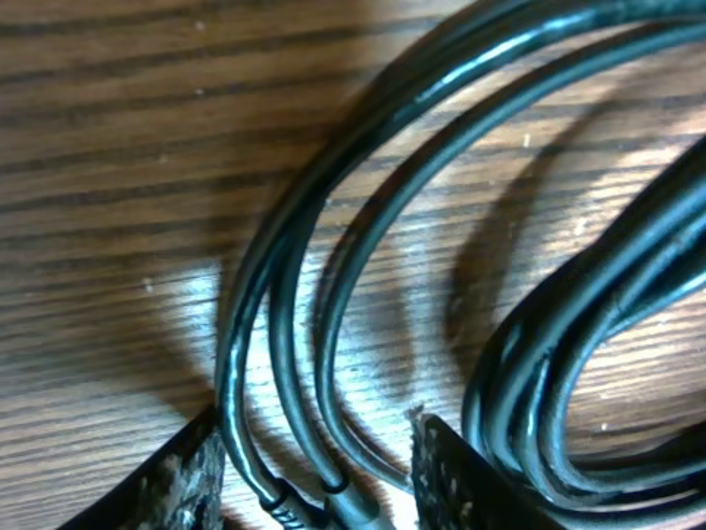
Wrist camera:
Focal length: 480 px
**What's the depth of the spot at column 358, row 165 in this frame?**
6.7 cm

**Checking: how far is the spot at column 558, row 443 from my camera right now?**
9.8 cm

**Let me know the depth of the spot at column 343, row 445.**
10.2 cm

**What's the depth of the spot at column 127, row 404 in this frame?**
8.6 cm

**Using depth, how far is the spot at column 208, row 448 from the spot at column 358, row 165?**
5.4 cm

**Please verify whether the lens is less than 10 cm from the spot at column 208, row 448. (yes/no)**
yes

